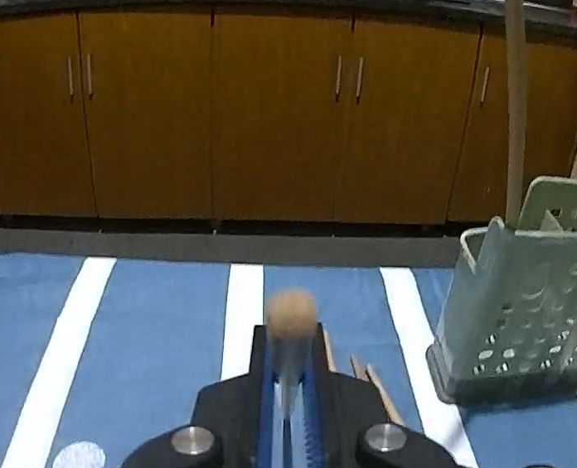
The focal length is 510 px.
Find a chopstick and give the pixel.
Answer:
(290, 316)

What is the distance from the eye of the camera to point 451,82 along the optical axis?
1.381 meters

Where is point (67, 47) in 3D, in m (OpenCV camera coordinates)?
(-0.622, -0.520, 1.267)

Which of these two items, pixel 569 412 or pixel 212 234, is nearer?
pixel 569 412

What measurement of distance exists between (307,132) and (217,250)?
455 mm

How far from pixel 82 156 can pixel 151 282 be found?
47.08 inches

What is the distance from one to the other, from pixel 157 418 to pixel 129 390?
0.032 m

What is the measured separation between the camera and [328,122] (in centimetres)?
143.9

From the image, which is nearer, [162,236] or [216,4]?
[216,4]

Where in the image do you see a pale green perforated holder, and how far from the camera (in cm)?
(538,314), 28.2 cm

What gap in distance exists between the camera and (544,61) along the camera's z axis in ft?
4.392

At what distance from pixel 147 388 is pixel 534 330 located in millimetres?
254

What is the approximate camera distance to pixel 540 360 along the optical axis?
31.0 centimetres

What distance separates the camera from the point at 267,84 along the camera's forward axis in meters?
1.370

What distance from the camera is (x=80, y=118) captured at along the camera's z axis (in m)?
1.388

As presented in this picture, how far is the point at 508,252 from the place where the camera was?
251 mm

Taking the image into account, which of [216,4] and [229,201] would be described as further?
[229,201]

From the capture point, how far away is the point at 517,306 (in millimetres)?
277

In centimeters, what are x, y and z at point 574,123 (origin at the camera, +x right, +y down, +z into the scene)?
(93.6, -35.3, 144.6)
